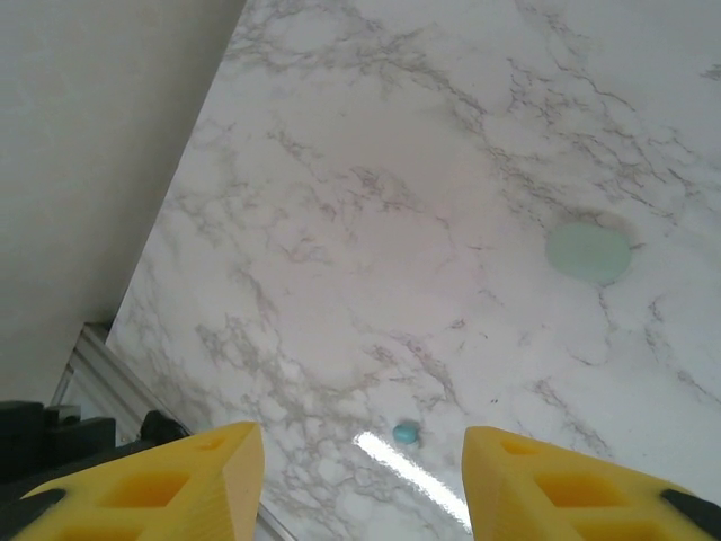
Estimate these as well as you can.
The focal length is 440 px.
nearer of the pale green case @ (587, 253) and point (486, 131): the pale green case @ (587, 253)
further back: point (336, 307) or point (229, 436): point (336, 307)
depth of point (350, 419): 44 cm
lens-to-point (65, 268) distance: 63 cm
